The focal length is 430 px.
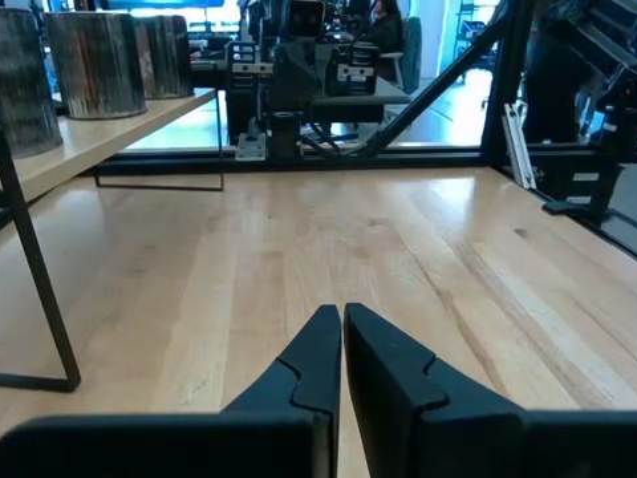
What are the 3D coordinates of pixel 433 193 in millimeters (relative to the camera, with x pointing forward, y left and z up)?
(641, -167, 67)

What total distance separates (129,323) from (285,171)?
0.428 m

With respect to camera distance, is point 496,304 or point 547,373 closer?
point 547,373

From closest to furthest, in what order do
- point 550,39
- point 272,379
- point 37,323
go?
point 272,379, point 37,323, point 550,39

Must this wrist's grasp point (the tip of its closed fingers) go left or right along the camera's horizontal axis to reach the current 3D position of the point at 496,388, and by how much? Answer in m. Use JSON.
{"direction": "right", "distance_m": 0.118}

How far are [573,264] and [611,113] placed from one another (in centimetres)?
47.5

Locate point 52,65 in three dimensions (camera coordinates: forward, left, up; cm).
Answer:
(37.7, 24.2, 15.7)

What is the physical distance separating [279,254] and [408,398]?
410mm

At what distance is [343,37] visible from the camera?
1.720 ft

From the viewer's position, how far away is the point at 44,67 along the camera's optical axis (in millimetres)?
279

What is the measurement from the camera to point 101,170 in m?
0.695

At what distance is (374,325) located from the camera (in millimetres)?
90

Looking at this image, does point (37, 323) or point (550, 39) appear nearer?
point (37, 323)

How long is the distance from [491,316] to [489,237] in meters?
0.165

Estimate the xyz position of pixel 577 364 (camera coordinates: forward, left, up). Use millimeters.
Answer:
(322, -190, -92)

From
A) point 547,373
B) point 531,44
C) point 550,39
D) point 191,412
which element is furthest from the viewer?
point 550,39

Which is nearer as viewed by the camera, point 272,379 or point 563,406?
point 272,379

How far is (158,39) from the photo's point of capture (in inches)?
18.42

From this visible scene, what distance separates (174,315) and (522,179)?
56.5 cm

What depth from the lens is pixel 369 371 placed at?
7.9cm

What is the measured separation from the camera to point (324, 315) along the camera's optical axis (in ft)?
0.321

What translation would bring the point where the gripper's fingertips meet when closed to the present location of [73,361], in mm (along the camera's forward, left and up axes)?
(169, 169, -62)

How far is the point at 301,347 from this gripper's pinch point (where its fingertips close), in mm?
32

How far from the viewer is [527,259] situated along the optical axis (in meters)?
0.465

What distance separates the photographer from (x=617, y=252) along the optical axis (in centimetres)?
48.0

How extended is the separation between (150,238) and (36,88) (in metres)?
0.244

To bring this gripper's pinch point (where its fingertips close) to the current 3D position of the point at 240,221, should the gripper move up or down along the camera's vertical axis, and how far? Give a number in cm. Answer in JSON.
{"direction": "up", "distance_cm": 4.3}
